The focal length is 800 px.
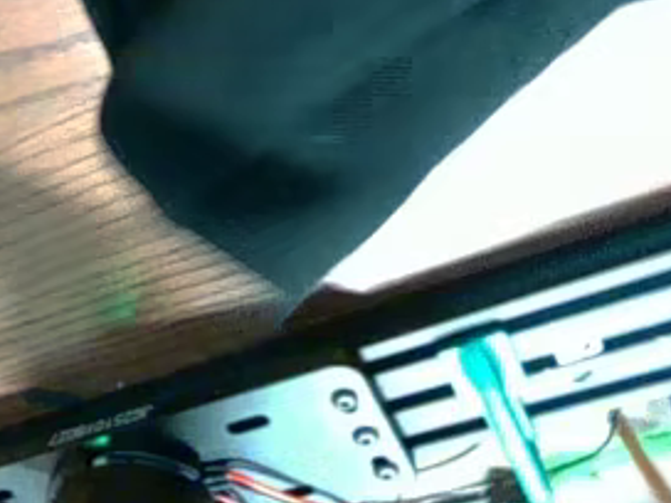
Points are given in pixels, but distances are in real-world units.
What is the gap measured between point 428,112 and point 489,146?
0.022m

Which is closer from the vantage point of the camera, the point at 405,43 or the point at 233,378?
the point at 405,43

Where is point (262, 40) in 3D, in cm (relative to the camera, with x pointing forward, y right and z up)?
(22.7, -2.1, 5.9)

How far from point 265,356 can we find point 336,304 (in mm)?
31

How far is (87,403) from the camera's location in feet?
0.993

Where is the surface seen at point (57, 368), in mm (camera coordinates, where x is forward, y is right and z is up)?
(297, -107, -45)

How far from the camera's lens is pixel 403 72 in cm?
24.1

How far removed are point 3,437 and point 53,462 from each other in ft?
0.114

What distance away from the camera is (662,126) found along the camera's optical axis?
0.827 feet

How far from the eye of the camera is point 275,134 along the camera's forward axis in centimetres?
24.4

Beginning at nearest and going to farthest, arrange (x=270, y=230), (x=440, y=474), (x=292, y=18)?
(x=292, y=18), (x=270, y=230), (x=440, y=474)

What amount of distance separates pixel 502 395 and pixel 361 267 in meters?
0.061

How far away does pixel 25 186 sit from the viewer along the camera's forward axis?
24.9cm

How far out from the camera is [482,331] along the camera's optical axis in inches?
10.59

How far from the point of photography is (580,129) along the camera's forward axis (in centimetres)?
25.1

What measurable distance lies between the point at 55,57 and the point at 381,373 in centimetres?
14.6

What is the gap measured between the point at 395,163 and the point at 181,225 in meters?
0.070

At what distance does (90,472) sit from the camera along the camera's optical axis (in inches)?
11.00

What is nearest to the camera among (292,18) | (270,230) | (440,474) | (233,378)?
(292,18)

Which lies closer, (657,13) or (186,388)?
(657,13)

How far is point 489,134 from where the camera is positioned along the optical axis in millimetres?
250

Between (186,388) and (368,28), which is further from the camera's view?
(186,388)

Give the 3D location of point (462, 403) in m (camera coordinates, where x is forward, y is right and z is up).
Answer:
(0.286, 0.042, -0.052)
